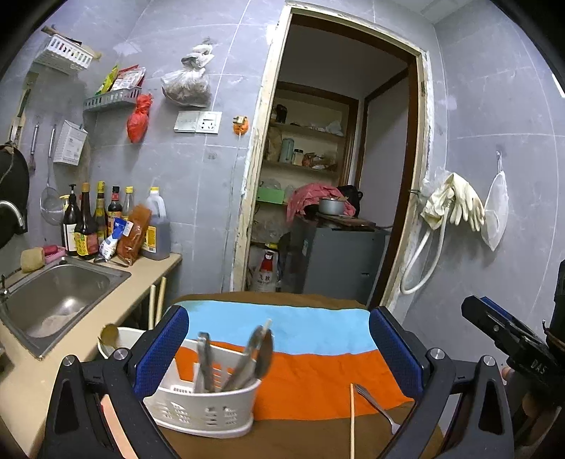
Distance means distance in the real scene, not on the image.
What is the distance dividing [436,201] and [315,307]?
2.007ft

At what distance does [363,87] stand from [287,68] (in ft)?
2.536

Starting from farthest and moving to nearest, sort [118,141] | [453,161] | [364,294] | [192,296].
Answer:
1. [364,294]
2. [453,161]
3. [118,141]
4. [192,296]

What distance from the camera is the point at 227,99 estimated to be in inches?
25.05

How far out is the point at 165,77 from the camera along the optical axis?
0.501m

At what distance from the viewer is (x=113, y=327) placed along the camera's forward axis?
188 mm

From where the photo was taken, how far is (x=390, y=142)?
127.2 centimetres

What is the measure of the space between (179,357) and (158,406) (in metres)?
0.151

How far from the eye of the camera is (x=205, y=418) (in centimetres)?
17.4

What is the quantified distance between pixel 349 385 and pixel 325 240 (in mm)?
921

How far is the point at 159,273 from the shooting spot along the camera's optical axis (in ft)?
1.966

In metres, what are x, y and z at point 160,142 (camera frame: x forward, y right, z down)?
(0.656, -0.444, -0.388)

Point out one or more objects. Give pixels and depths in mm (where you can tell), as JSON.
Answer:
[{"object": "white bucket", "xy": [120, 339], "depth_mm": 193}, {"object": "wooden chopstick", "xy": [352, 420], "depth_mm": 237}, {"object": "white slotted utensil holder", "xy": [201, 406], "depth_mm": 163}, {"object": "metal fork", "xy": [376, 406], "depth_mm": 264}, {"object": "steel sink", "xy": [57, 293]}, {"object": "brown table", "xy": [283, 438]}]

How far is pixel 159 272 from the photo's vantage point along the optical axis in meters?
0.611

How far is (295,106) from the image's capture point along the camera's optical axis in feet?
6.060

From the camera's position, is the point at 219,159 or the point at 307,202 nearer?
the point at 219,159

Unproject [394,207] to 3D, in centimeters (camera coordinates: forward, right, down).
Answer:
(122.5, 73.0, -24.7)
